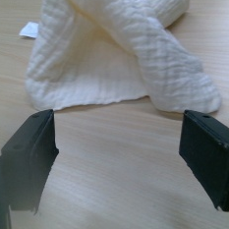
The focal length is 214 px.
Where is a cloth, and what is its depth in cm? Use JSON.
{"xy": [122, 56], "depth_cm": 21.3}
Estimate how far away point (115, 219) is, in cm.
12.5
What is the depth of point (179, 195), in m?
0.129
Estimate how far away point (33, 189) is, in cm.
7.1
